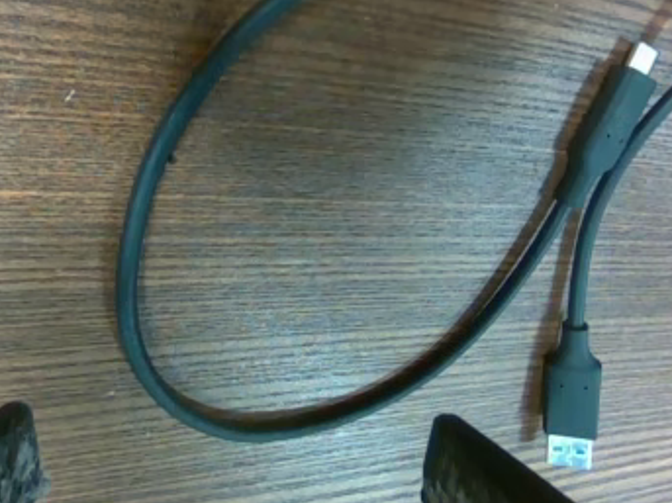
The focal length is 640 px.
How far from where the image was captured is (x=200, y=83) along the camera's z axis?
10.9cm

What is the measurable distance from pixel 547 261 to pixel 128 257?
113 millimetres

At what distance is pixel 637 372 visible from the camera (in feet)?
0.733

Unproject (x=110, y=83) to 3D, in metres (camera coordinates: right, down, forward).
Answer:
(-0.038, -0.029, 0.103)

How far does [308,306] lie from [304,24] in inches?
2.41

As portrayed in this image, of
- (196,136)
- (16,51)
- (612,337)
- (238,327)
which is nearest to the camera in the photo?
(16,51)

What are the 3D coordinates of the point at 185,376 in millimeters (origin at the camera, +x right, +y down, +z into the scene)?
(-33, 27, 136)

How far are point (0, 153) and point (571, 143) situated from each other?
130 mm

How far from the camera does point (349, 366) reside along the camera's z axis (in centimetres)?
15.9

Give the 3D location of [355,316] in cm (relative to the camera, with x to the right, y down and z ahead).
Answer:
(0.4, 1.5, 15.3)

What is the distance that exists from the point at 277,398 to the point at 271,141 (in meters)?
0.063

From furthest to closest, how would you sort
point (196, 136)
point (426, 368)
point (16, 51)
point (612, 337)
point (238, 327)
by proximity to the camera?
1. point (612, 337)
2. point (426, 368)
3. point (238, 327)
4. point (196, 136)
5. point (16, 51)

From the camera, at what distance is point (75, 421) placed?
127mm

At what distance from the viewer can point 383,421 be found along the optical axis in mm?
173

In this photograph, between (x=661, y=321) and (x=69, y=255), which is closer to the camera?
(x=69, y=255)

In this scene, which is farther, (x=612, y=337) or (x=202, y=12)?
(x=612, y=337)

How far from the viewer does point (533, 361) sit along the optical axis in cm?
19.4

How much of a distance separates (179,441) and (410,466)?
7.3 centimetres

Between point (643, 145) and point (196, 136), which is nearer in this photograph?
point (196, 136)

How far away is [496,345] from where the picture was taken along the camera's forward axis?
0.182m

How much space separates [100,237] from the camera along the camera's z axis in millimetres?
113

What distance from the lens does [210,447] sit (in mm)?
148

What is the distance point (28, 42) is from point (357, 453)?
0.129 m
